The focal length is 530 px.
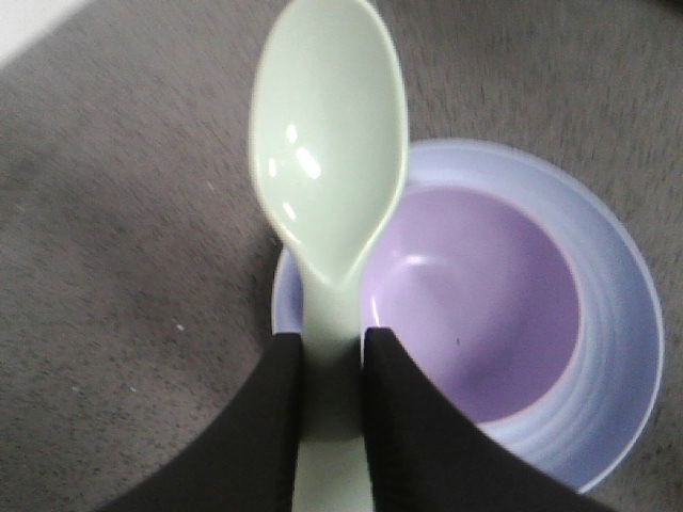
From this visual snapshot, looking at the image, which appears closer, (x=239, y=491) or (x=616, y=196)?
(x=239, y=491)

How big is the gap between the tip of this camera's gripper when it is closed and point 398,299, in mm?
212

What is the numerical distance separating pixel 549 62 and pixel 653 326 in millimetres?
208

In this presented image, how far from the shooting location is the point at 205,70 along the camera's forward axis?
404 mm

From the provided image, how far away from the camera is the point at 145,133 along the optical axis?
38.4 cm

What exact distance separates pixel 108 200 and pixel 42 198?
4.6cm

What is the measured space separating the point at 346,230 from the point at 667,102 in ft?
1.25

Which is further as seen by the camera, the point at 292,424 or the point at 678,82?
the point at 678,82

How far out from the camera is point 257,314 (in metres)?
0.33

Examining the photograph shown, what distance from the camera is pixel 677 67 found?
397 millimetres

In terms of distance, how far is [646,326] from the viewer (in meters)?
0.31

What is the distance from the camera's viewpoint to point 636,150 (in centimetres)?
37.2

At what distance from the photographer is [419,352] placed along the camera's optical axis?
317 millimetres

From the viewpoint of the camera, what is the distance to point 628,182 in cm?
36.3

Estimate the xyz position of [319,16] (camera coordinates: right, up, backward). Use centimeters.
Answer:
(-0.2, 4.0, -9.7)

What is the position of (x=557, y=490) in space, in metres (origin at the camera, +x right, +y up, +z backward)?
(0.027, -0.030, -0.063)

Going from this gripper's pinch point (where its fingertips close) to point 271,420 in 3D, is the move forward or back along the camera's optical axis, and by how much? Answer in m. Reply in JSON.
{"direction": "back", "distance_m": 0.040}

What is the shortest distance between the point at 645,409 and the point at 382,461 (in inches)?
10.15

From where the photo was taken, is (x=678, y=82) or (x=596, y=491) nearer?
(x=596, y=491)

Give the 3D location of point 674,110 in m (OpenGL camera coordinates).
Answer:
(0.249, 0.091, -0.383)

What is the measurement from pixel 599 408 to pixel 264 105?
0.935ft

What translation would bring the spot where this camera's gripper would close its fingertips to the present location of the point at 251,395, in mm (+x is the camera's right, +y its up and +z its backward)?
(-13, 3, 32)

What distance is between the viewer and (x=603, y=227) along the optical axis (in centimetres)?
32.8

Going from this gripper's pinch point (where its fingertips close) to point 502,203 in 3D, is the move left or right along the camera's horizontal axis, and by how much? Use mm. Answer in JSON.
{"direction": "right", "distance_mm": 97}

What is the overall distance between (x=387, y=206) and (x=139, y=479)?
0.27 meters

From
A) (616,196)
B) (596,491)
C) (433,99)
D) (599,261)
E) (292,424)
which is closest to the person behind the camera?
(292,424)

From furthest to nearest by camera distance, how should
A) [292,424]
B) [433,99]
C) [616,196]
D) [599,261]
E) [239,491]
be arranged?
[433,99]
[616,196]
[599,261]
[292,424]
[239,491]
